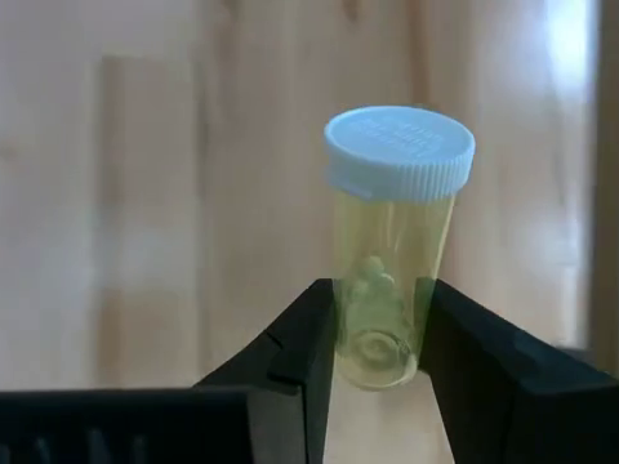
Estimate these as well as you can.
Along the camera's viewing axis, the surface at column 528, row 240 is 9.9 inches out.
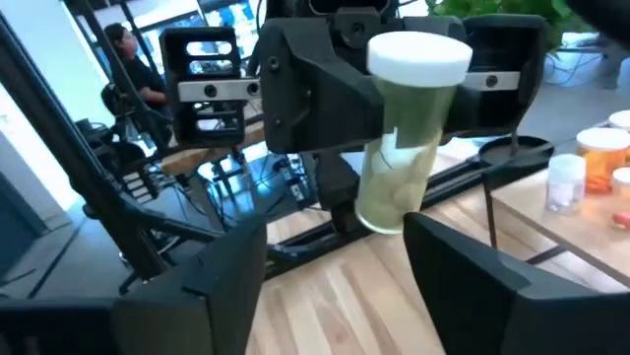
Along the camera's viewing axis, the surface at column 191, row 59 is 6.1 inches out.
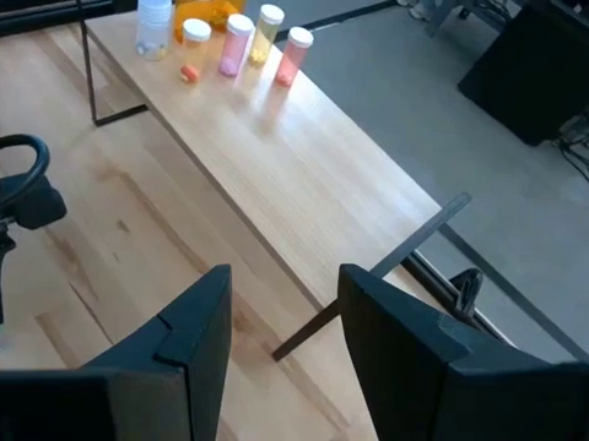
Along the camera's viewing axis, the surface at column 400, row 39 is 105.9 inches out.
